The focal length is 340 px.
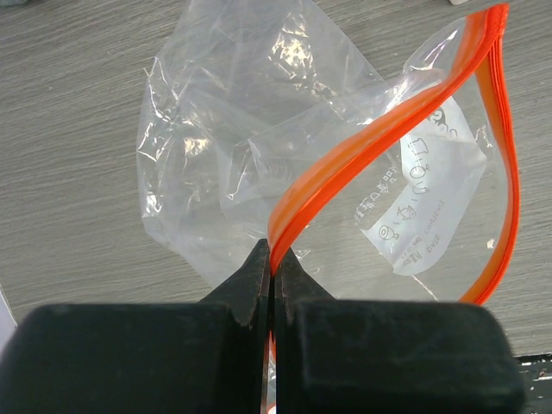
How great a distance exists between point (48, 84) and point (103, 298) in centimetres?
22.3

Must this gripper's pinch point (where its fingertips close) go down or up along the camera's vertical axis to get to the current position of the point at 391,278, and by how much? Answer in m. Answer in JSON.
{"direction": "down", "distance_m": 0.048}

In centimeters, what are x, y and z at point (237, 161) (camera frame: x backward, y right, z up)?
(-31.4, -3.6, 4.3)

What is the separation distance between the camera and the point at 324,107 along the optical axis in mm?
293

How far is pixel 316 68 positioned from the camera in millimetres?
286

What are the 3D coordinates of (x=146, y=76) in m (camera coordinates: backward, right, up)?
(-0.305, -0.118, 0.120)

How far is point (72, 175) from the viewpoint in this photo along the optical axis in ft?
1.106

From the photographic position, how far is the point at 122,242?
346 mm

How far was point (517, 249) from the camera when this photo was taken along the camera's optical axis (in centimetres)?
29.3

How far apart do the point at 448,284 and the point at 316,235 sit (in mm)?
129

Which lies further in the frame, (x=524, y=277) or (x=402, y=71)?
(x=524, y=277)

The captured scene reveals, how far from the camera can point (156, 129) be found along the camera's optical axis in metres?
0.316

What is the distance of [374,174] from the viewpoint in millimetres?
299

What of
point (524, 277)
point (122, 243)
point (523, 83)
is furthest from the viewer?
point (122, 243)

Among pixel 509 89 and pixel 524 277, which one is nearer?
pixel 509 89

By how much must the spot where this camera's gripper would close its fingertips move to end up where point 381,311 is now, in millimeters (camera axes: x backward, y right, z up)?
(116, 13, 7)

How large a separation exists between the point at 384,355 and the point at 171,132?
0.316 meters

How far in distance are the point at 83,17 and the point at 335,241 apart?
306 mm

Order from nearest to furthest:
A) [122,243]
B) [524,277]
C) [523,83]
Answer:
[523,83] < [524,277] < [122,243]

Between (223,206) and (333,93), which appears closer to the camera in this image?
(333,93)

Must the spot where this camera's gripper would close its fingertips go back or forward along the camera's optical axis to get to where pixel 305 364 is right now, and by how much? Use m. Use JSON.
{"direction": "back", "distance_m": 0.117}

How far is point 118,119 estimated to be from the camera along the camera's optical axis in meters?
0.318

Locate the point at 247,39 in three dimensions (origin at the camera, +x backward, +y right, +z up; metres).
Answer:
(-0.287, -0.024, 0.144)

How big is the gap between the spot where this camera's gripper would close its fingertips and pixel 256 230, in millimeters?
176

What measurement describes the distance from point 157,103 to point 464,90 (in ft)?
0.870

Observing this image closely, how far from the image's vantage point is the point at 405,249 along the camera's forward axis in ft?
1.015

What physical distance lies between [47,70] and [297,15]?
0.783ft
